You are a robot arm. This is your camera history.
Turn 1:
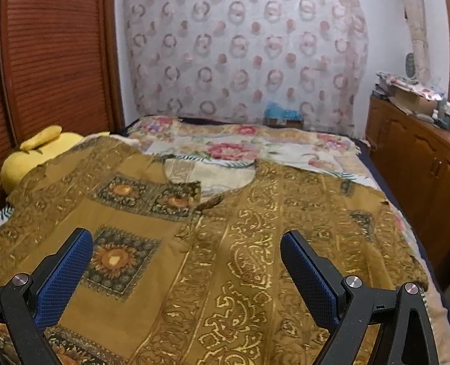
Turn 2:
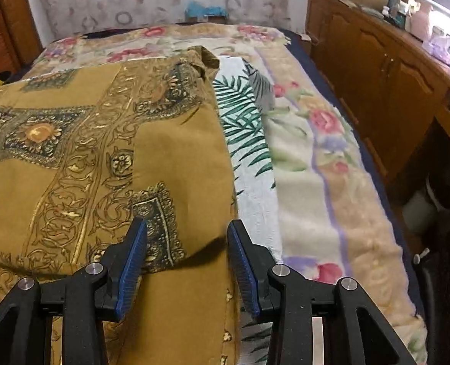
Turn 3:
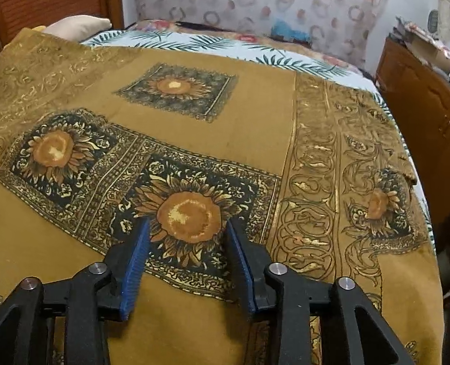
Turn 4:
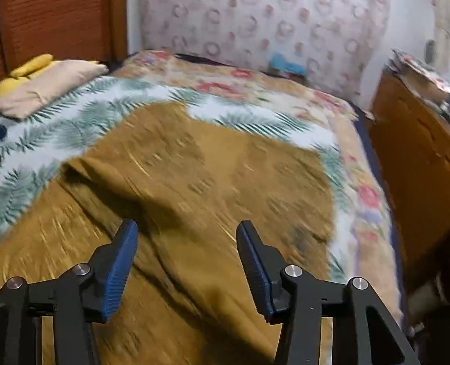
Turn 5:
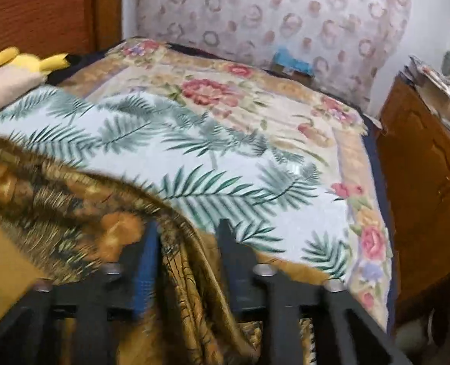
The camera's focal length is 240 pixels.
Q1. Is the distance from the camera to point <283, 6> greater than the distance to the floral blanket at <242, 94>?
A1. yes

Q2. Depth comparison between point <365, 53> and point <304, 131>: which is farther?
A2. point <365, 53>

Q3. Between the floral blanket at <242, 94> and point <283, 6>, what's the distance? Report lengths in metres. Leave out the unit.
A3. 1.07

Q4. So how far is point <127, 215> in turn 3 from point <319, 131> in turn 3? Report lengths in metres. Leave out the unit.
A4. 0.16

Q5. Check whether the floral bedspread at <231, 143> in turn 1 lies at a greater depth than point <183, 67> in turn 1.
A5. no

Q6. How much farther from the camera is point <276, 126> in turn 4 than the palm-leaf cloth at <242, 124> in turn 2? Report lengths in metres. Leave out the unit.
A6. 0.18

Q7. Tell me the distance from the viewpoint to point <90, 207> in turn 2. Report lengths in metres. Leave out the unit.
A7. 0.14

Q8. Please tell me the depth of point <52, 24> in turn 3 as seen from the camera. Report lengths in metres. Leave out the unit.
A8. 0.31

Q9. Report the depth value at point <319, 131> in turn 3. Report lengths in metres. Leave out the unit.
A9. 0.19

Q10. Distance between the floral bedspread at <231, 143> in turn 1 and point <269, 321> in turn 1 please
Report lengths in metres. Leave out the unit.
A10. 1.16

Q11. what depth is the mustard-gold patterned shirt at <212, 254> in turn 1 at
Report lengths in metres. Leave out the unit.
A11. 0.27

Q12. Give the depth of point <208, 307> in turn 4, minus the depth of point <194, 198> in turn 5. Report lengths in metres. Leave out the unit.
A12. -0.08

